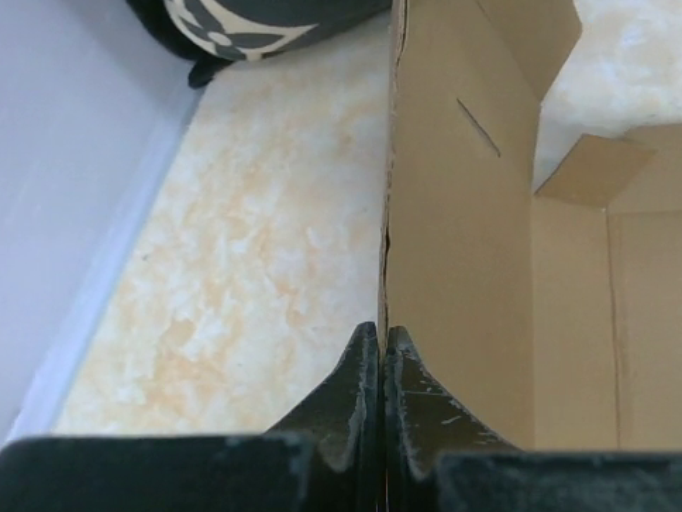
- the spot at x=145, y=192 depth value (millimetres): 522
- the spot at x=279, y=272 depth value (millimetres): 448
- the spot at x=503, y=498 depth value (millimetres): 31
- the spot at x=675, y=295 depth value (millimetres): 329
- the spot at x=582, y=426 depth value (millimetres): 323
- the spot at x=610, y=230 depth value (millimetres): 353
- depth reading for the spot at x=227, y=457 (millimetres): 34
- Euclidean the spot at x=503, y=498–the spot at x=582, y=426 (millimetres): 337
